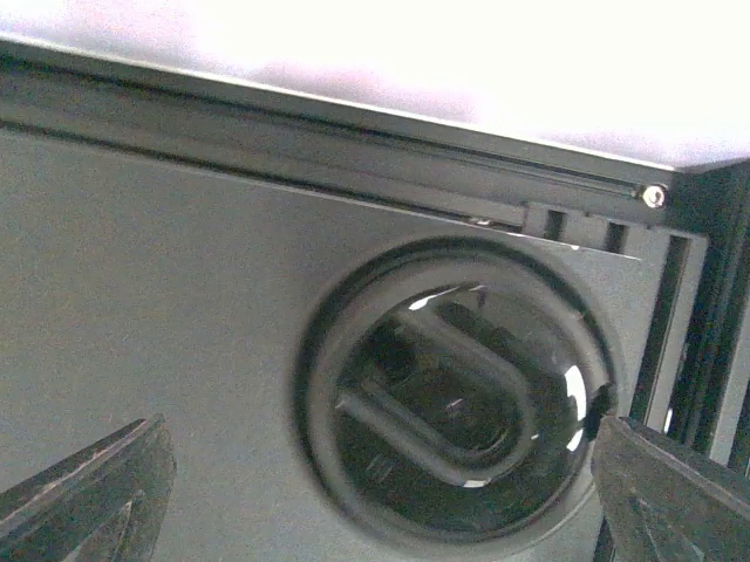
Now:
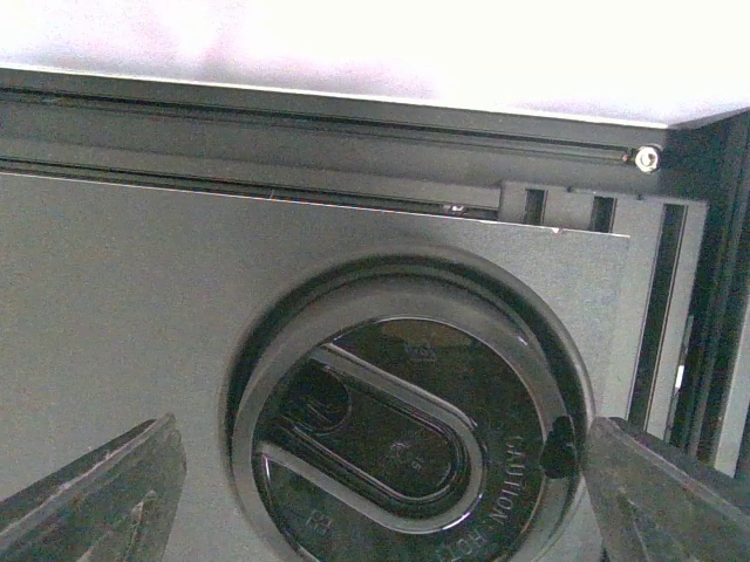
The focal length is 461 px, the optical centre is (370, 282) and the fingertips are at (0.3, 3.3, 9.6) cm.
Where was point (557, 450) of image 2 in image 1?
[596, 415]
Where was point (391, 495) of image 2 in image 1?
[446, 449]
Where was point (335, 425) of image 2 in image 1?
[402, 381]
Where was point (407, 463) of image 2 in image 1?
[463, 420]
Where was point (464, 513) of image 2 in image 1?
[509, 469]
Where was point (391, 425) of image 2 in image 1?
[451, 385]
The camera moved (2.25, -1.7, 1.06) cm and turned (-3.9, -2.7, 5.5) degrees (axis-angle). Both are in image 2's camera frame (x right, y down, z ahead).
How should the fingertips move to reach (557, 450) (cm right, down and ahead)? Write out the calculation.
In image 1: (596, 415)
Lens distortion: small
Corrected for the turn = (596, 415) rotated by (3.9, 2.7, -5.5) degrees = (630, 361)
Shift in y = 361 - 450 = -89 px
Pixels from centre = 361 - 282 = 79 px
Depth = (focal length * move down - pixels from centre * move ahead) / shift = (461 * (-1.7) - 79 * 1.06) / (-89) = (-783.7 - 83.74) / (-89) = -867.44 / (-89) = 9.7 cm
Right of the camera = (x - centre x) * depth / focal length = (557 - 370) * 9.7 / 461 = 3.9 cm
Down from the camera = (y - centre y) * depth / focal length = (450 - 282) * 9.7 / 461 = 3.5 cm
Offset = (right, down, depth) - fingertips = (3.9, 3.5, 9.7) - (0.3, 3.3, 9.6) = (3.6, 0.2, 0.1) cm
Between the fingers? maybe
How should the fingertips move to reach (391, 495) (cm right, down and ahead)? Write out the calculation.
In image 1: (446, 449)
Lens distortion: small
Corrected for the turn = (446, 449) rotated by (3.9, 2.7, -5.5) degrees = (481, 407)
Shift in x = 481 - 391 = 90 px
Pixels from centre = 481 - 370 = 111 px
Depth = (focal length * move right - pixels from centre * move ahead) / shift = (461 * 2.25 - 111 * 1.06) / 90 = (1037.25 - 117.66) / 90 = 919.59 / 90 = 10.2 cm
Right of the camera = (x - centre x) * depth / focal length = (391 - 370) * 10.2 / 461 = 0.5 cm
Down from the camera = (y - centre y) * depth / focal length = (495 - 282) * 10.2 / 461 = 4.7 cm
Offset = (right, down, depth) - fingertips = (0.5, 4.7, 10.2) - (0.3, 3.3, 9.6) = (0.2, 1.4, 0.6) cm
Between the fingers? maybe
